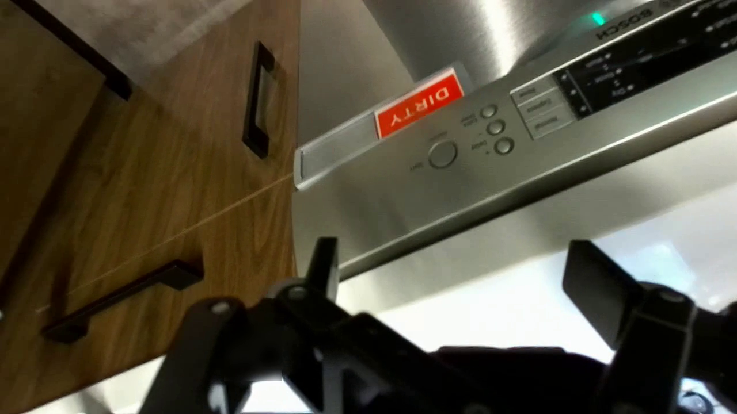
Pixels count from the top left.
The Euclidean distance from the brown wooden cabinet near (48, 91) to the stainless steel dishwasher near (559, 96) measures 37.2 in.
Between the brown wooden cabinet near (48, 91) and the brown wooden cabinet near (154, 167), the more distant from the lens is the brown wooden cabinet near (48, 91).
